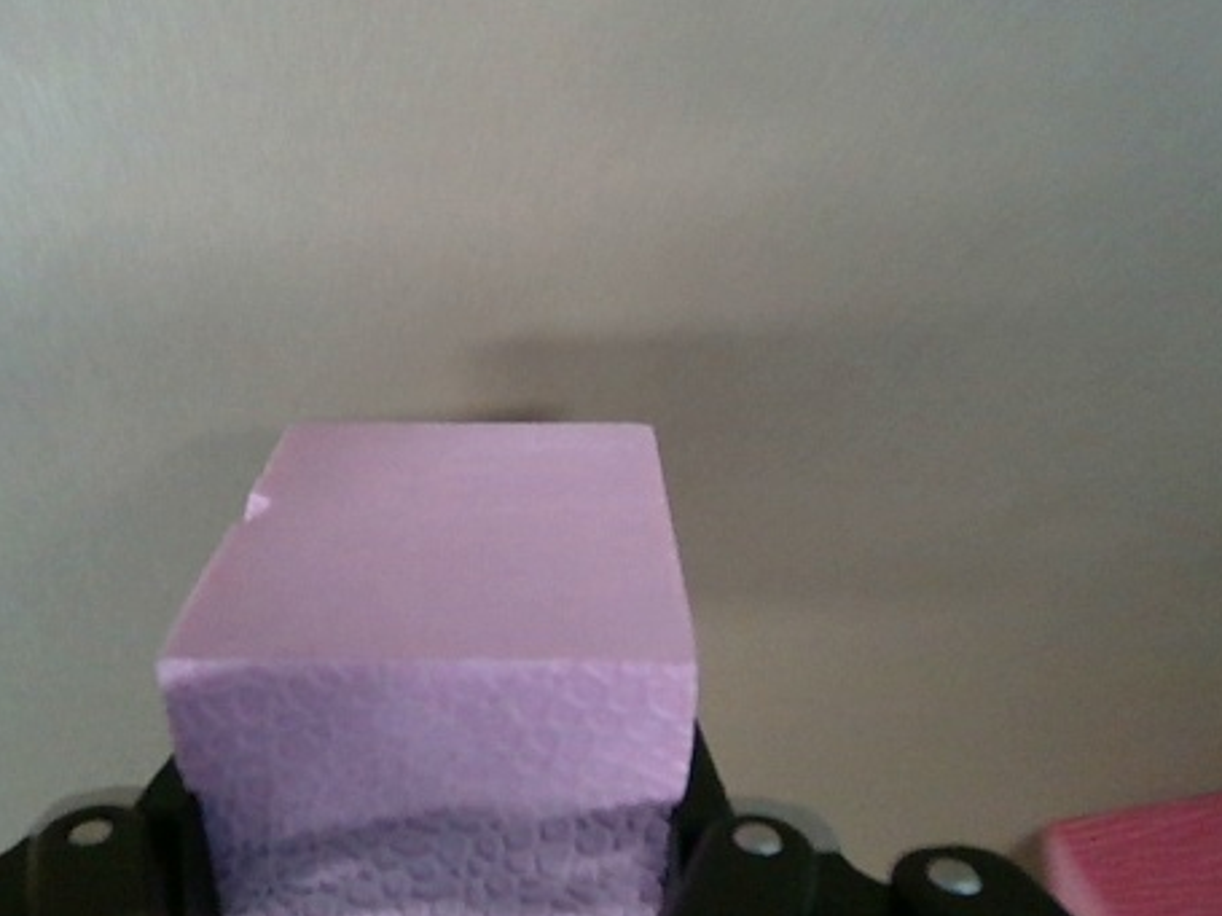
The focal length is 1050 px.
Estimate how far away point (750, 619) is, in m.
0.225
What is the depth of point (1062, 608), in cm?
22.2
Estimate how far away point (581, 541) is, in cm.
13.9
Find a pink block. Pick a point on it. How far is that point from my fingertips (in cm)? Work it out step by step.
Where the fingertips would meet: pixel (453, 770), depth ≈ 16.4 cm
Pink block: pixel (431, 659), depth ≈ 11.6 cm
Forward = object depth - fingertip depth = 11.6 - 16.4 = -4.8 cm
Right of the fingertips ≈ 0.1 cm
Down from the fingertips ≈ -3.1 cm
Distance = √(forward² + right² + down²) = √((-4.8)² + 0.1² + (-3.1)²) = 5.7 cm
